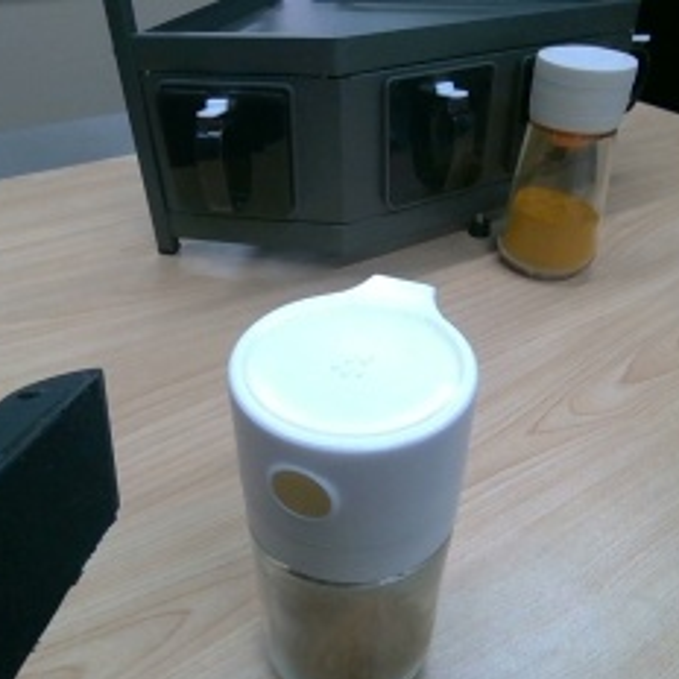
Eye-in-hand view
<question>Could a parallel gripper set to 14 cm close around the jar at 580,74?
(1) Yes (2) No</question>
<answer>(1) Yes</answer>
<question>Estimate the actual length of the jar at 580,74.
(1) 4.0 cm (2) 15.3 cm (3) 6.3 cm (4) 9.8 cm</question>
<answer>(2) 15.3 cm</answer>
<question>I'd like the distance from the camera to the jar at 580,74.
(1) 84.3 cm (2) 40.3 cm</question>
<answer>(2) 40.3 cm</answer>
